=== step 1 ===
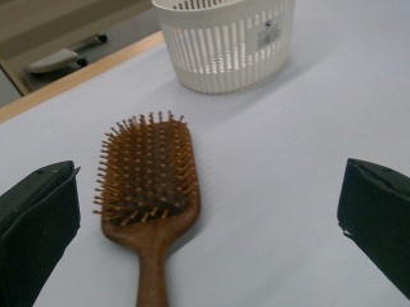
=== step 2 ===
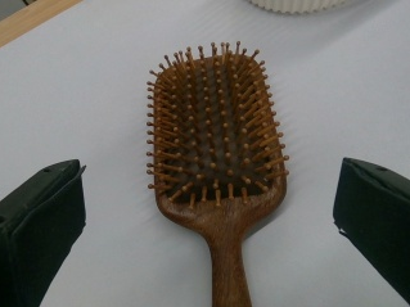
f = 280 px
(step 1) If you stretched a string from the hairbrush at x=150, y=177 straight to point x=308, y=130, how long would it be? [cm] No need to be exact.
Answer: 15 cm
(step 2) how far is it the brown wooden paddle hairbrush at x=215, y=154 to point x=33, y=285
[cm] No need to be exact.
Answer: 12 cm
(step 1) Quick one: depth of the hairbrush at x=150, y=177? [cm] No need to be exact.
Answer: 23 cm
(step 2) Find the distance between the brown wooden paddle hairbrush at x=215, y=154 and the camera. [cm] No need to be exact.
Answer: 17 cm
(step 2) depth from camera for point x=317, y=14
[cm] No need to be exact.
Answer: 25 cm
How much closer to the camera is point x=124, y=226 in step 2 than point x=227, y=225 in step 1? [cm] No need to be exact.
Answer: 3 cm
